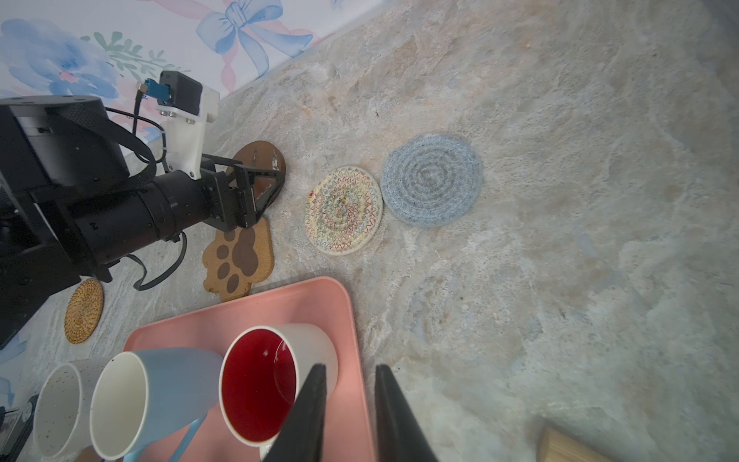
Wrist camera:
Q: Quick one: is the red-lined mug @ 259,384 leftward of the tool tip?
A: Yes
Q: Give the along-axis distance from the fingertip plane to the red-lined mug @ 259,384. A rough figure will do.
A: ~111 millimetres
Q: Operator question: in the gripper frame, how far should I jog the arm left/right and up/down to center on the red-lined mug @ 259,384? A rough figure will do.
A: Left by 98 millimetres / down by 165 millimetres
